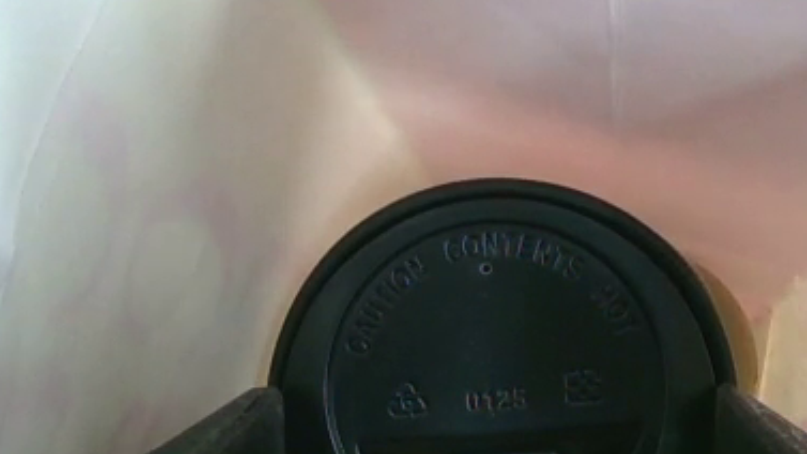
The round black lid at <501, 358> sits 1.2 cm from the gripper's fingertips.
